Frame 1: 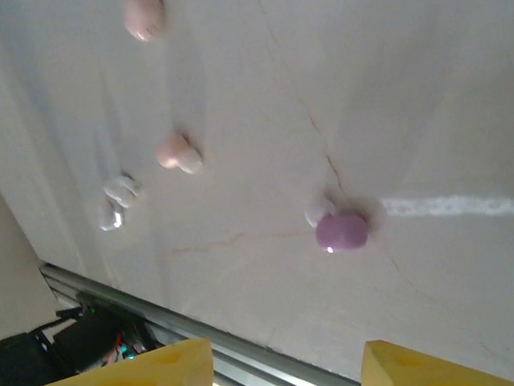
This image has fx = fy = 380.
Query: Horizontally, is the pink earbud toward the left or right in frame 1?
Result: left
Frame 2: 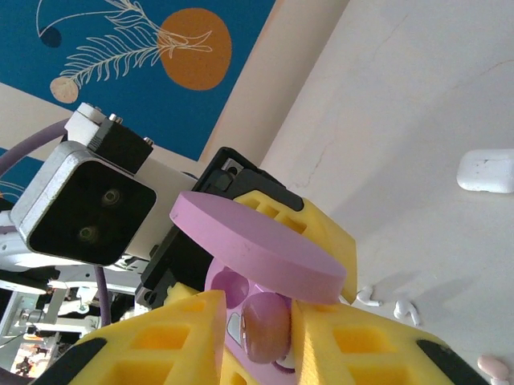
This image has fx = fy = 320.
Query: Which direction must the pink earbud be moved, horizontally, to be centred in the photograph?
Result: left
